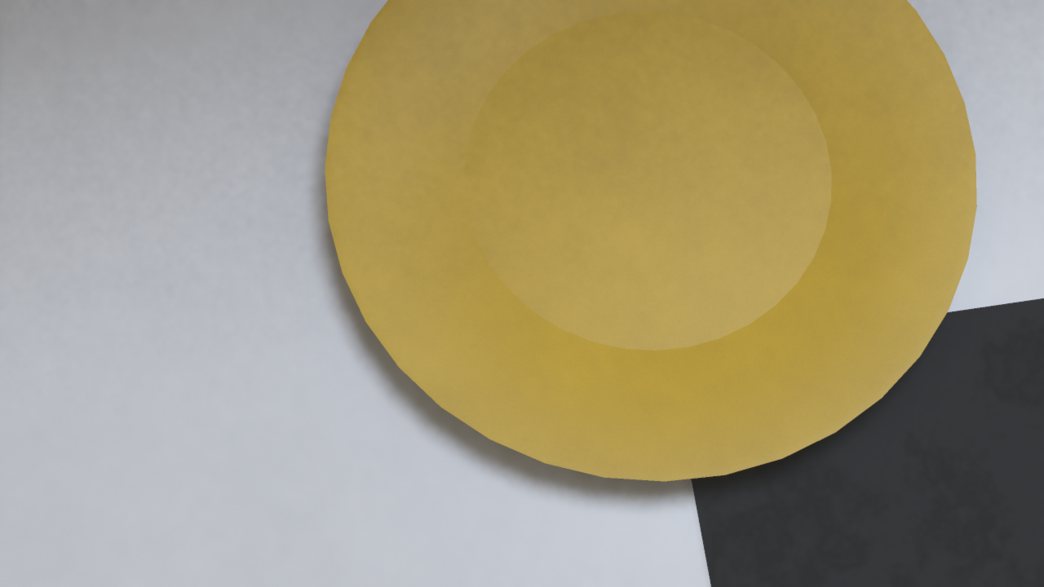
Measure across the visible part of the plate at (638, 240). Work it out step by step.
Real size: about 24.1 cm
Edges: (333, 240), (971, 240)
Size in the image = 971 - 333 = 638 px
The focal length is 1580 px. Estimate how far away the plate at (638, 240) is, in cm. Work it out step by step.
Distance from the camera = focal length * real size / size in the image = 1580 * 24.1 / 638 = 59.7 cm
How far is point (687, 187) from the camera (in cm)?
61.9
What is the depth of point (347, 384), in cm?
60.1
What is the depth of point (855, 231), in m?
0.608
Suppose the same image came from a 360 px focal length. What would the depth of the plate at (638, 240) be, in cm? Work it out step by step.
Distance from the camera = focal length * real size / size in the image = 360 * 24.1 / 638 = 13.6 cm
